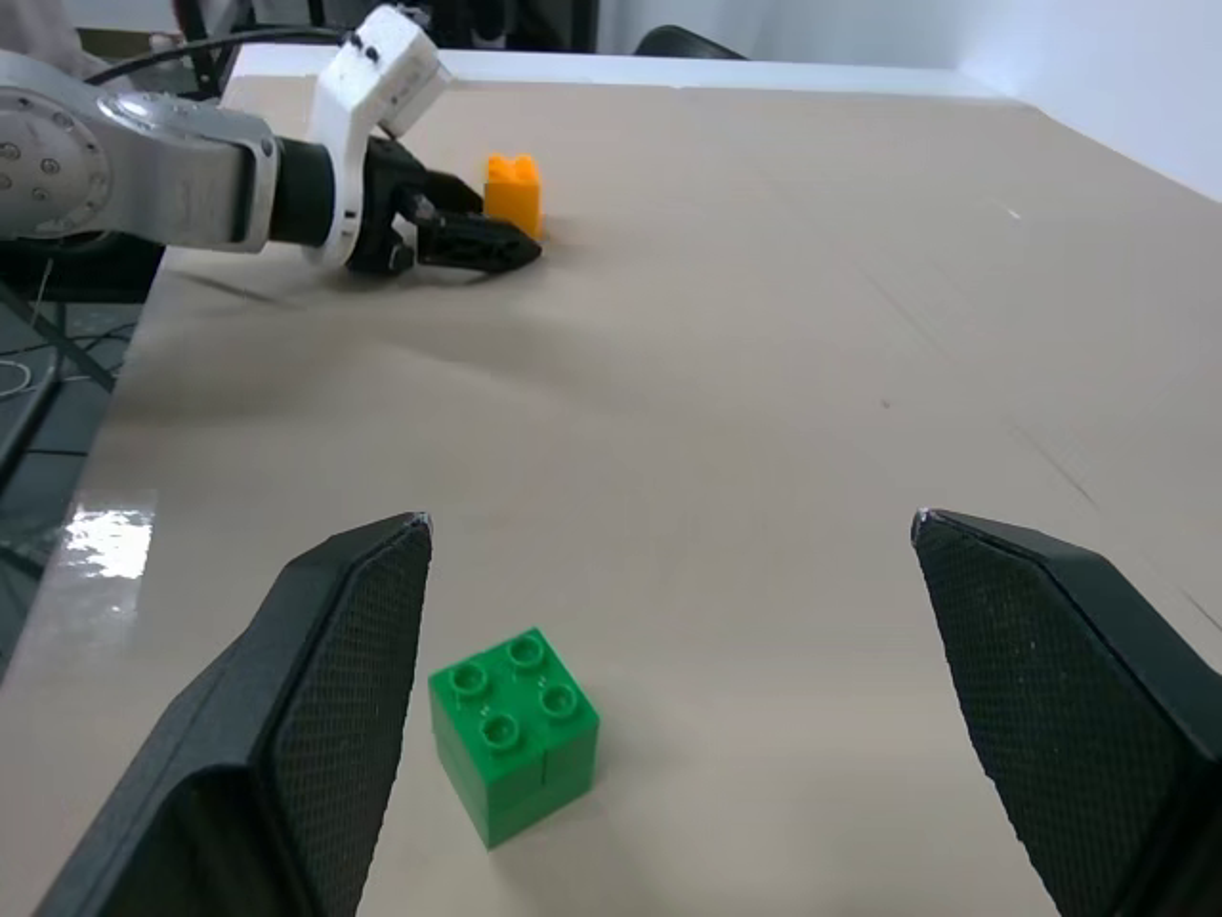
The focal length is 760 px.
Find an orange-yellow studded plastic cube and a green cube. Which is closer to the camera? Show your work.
Orange-yellow studded plastic cube: at (510, 191), depth ≈ 40.9 cm
Green cube: at (516, 725), depth ≈ 17.1 cm
Compare the depths: 17.1 < 40.9
Answer: green cube
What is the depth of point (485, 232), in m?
0.38
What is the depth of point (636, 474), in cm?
28.6
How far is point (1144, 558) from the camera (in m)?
0.28
